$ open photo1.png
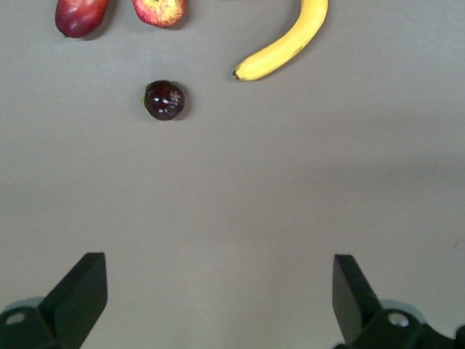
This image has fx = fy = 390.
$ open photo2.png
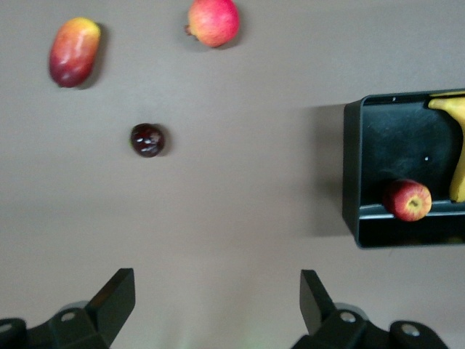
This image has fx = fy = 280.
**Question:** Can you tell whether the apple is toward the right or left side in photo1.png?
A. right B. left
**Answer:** B

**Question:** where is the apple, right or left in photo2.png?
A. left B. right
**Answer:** B

